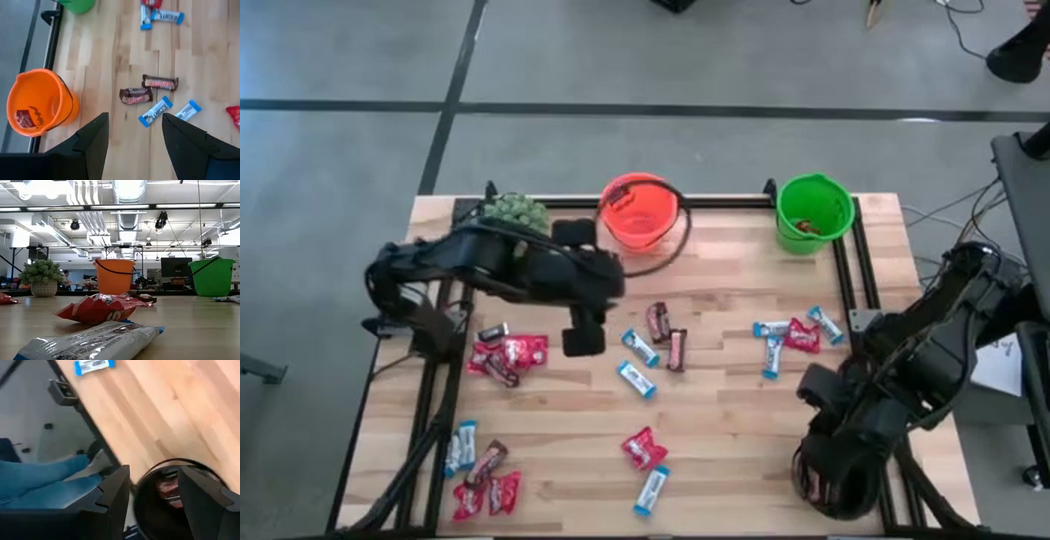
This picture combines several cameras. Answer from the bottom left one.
<question>need to line up on the black basket @ (171, 496), how much each way
In metres, please.</question>
<answer>For a straight-on approach to the black basket @ (171, 496), shift the end effector 0.046 metres to the right and 0.152 metres down.</answer>
<question>how much further does the gripper need to advance to be level with the black basket @ (171, 496)
In metres, please.</question>
<answer>The remaining forward travel before the fingers are even with the black basket @ (171, 496) is 0.177 metres.</answer>
